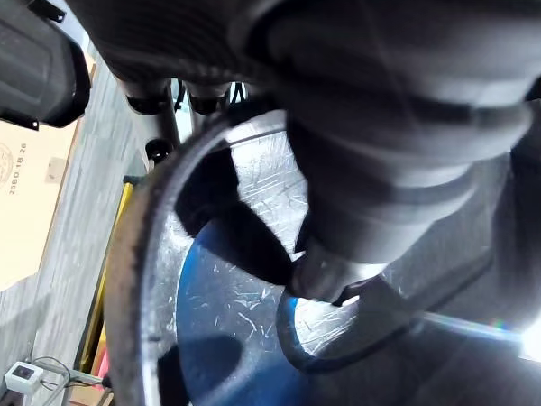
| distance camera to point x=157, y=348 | 3.1 in |
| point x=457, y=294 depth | 7.1 in |
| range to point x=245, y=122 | 3.5 in |
